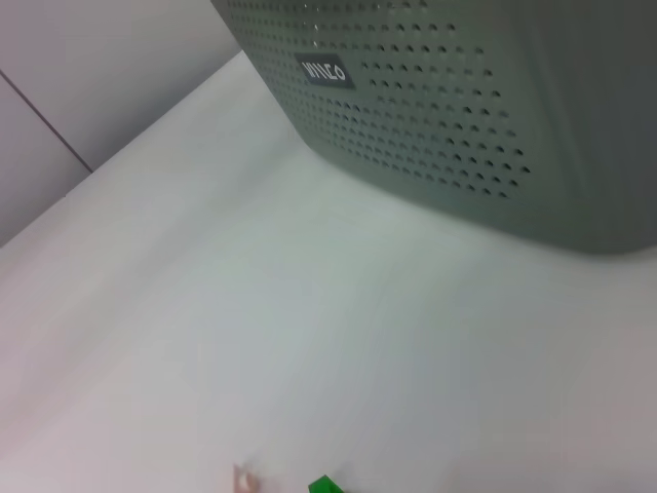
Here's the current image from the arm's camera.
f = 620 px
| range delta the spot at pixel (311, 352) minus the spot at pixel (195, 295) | -0.105 m |
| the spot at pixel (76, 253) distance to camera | 0.622 m |
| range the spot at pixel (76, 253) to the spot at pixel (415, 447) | 0.460 m |
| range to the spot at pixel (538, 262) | 0.317 m |
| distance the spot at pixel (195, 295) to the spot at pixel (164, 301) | 0.032 m |
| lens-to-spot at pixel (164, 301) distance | 0.473 m |
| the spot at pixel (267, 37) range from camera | 0.393 m |
